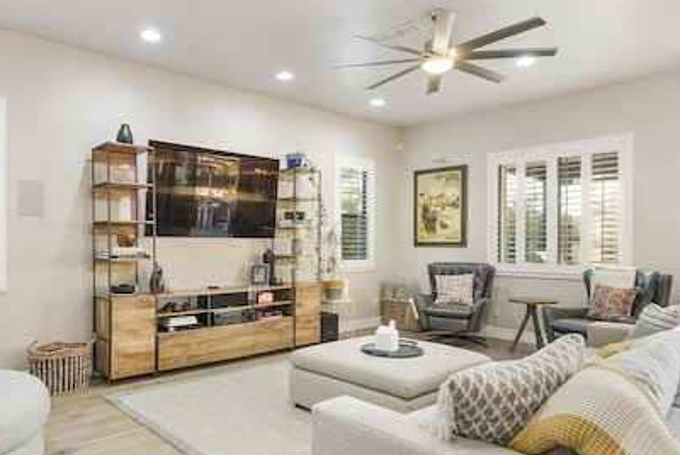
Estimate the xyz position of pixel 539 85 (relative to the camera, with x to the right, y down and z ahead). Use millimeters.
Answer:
(2165, -1557, 5835)

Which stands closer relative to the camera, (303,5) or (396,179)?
(303,5)

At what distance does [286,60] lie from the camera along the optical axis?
4.76 meters

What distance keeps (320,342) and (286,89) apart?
117 inches

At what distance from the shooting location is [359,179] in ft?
23.6

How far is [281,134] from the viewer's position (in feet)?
20.0

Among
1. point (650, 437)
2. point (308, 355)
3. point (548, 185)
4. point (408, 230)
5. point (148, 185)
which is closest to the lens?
point (650, 437)

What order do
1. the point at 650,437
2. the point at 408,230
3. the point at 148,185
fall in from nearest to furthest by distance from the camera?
1. the point at 650,437
2. the point at 148,185
3. the point at 408,230

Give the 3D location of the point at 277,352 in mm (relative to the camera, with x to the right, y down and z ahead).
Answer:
(-712, 1405, 5451)

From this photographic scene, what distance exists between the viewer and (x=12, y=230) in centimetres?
386

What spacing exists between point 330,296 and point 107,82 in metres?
3.49

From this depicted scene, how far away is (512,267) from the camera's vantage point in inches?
259

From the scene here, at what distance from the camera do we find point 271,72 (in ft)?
16.7

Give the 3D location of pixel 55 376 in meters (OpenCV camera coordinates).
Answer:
(-2.29, 1.20, 3.69)

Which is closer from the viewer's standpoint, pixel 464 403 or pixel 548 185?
pixel 464 403

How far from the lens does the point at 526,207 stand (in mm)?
6497

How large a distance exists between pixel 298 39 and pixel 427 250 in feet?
13.3

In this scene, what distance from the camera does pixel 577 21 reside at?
13.7 ft

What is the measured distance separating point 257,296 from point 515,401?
4009 mm

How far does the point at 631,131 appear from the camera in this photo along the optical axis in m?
5.76

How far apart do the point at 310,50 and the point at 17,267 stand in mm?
3165

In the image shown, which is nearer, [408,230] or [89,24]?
[89,24]

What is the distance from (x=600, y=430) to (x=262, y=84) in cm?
490
